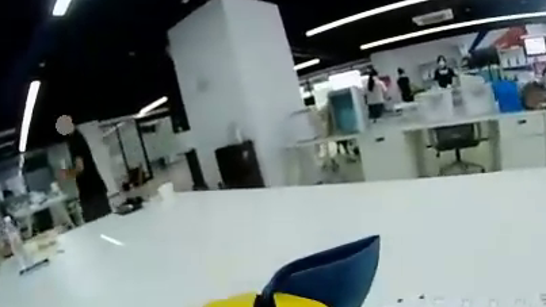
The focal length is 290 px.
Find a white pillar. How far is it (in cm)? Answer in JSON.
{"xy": [237, 88], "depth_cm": 288.7}
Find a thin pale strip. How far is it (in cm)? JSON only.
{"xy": [474, 306], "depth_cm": 27.9}
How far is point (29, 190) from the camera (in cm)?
485.0
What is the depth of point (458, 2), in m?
4.146
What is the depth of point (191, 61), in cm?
317.1
